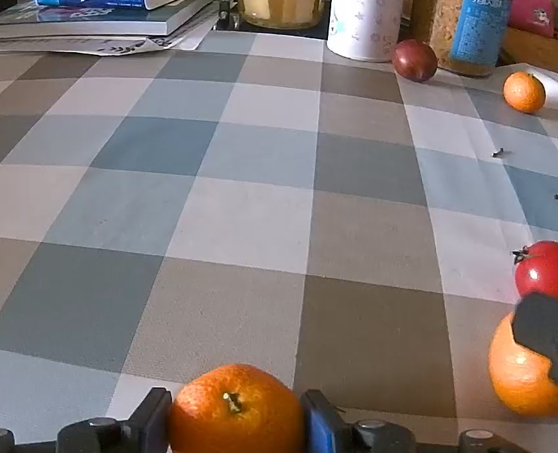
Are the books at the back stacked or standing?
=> Stacked flat
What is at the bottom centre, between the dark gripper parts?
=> It is an orange citrus fruit, like a mandarin.
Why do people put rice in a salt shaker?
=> The rice soaks up moisture so the salt doesn't clump.
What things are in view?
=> Fruit, jars, books, papers, a checked tablecloth, gripper parts
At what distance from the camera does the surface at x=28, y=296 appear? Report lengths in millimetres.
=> Approximately 196 mm.
